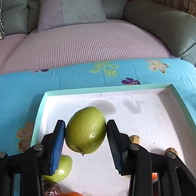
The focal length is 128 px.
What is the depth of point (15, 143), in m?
0.208
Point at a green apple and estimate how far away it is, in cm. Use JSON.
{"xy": [85, 130], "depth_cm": 10.3}
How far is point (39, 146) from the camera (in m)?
0.076
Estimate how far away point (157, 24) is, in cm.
50.7
